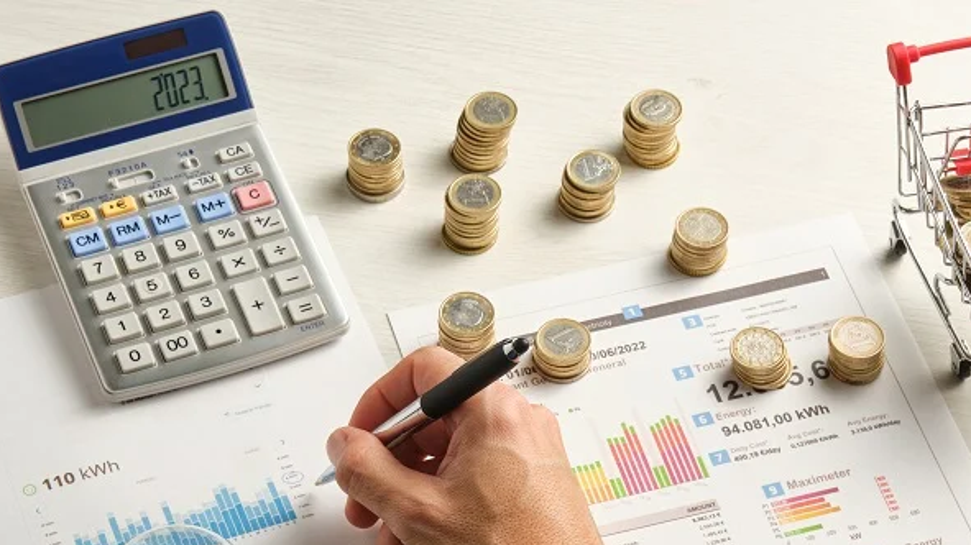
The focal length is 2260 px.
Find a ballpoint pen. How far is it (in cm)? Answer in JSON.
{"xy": [447, 394], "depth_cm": 86.5}
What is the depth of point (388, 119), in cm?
102.7
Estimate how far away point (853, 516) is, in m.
0.913
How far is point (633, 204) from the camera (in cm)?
100.8
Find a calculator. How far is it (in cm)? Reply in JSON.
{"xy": [163, 207], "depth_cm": 95.9}
